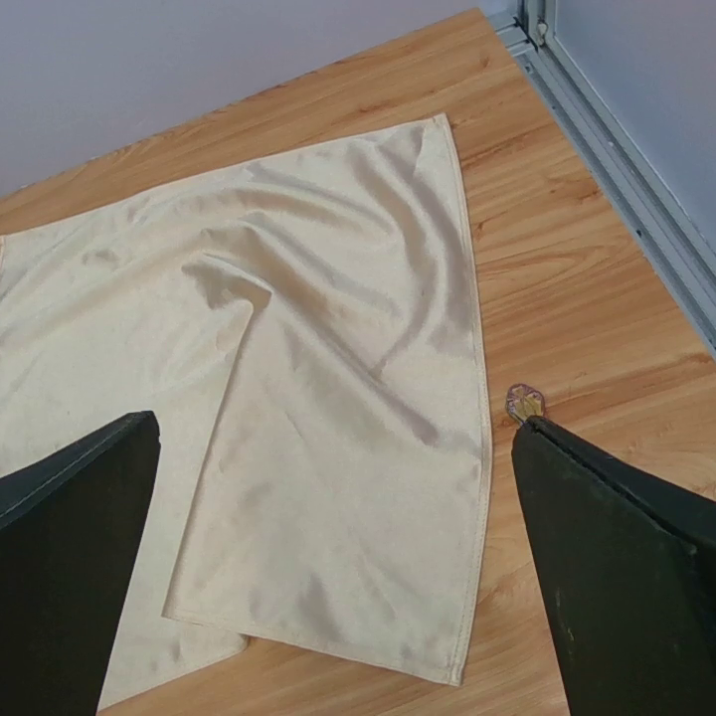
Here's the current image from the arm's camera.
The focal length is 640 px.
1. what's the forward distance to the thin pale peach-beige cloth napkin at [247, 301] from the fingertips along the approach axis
roughly 31 centimetres
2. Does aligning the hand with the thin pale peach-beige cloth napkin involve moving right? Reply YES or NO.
NO
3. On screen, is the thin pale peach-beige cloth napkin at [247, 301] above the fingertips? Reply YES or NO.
YES
